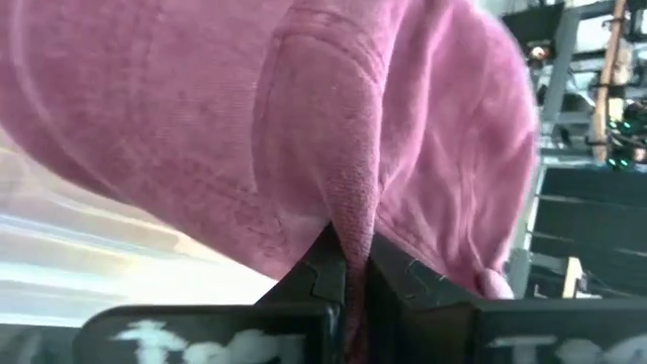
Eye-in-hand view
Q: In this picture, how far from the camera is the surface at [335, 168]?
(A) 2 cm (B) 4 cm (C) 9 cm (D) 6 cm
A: (C)
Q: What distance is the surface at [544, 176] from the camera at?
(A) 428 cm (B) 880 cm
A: (A)
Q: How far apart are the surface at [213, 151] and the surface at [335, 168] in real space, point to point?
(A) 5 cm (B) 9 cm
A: (A)
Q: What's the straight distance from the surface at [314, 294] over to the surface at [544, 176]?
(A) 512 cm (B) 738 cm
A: (A)
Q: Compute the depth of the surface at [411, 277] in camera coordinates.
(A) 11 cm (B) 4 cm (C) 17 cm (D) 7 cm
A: (D)
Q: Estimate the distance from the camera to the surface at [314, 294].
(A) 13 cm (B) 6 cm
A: (B)
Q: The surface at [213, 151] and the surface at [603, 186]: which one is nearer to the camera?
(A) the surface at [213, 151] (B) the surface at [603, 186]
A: (A)
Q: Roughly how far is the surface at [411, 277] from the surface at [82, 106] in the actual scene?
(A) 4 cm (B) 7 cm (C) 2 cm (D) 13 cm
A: (D)
